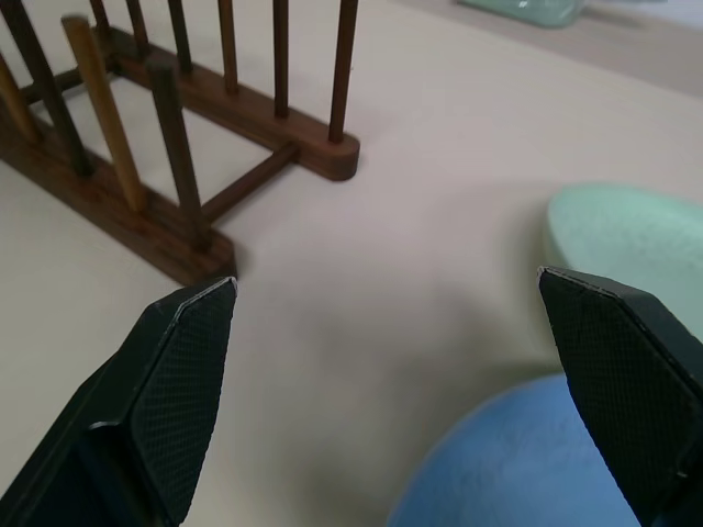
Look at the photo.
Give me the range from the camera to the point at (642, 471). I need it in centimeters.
~6.8 centimeters.
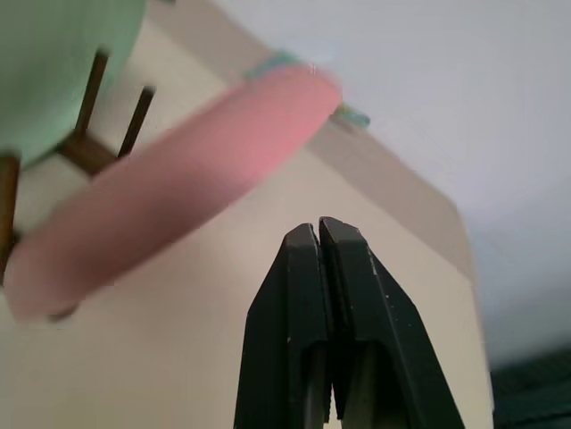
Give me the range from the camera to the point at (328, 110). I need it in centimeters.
~12.6 centimeters.
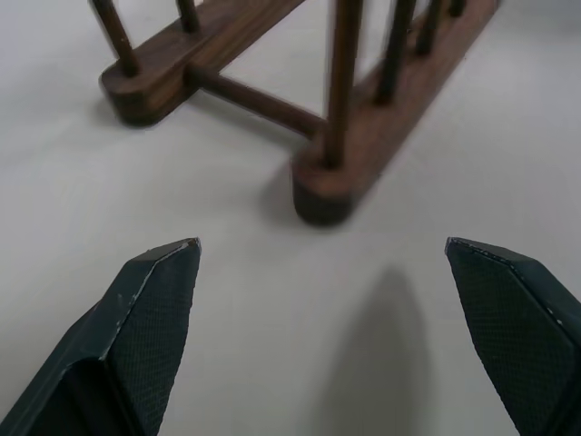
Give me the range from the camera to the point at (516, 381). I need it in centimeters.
~7.0 centimeters.
